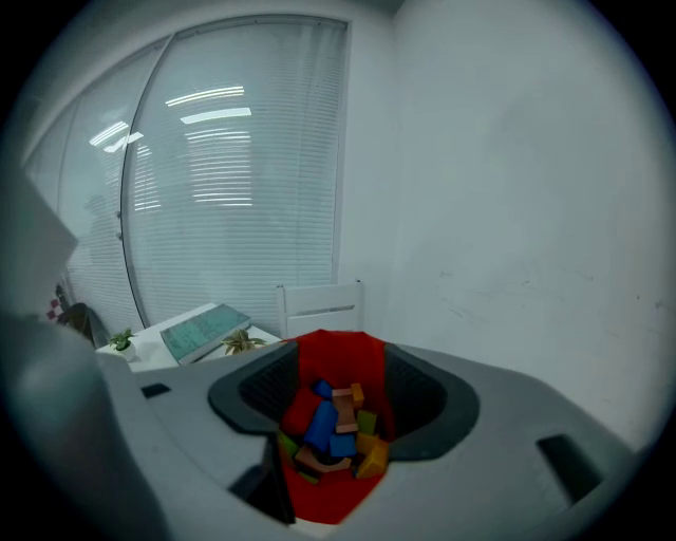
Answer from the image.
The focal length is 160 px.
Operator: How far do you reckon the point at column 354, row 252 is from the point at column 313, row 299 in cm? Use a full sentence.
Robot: The distance separating the point at column 354, row 252 and the point at column 313, row 299 is roughly 26.4 centimetres.
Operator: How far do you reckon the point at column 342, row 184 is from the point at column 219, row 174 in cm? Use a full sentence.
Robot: The distance separating the point at column 342, row 184 and the point at column 219, row 174 is roughly 51.0 centimetres.
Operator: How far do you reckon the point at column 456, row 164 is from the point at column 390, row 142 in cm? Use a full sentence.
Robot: The distance separating the point at column 456, row 164 and the point at column 390, row 142 is roughly 35.7 centimetres.
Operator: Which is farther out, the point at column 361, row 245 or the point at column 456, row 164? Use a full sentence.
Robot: Comparing the point at column 361, row 245 with the point at column 456, row 164, the object at greater depth is the point at column 361, row 245.
